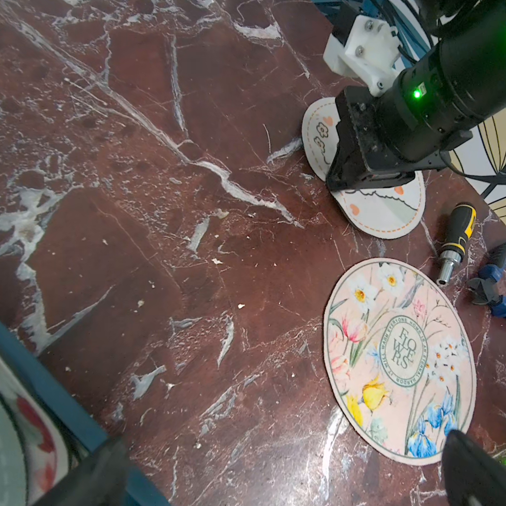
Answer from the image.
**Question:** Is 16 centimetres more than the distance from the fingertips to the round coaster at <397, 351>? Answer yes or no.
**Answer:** No

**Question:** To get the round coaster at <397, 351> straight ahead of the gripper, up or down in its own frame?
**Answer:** Down

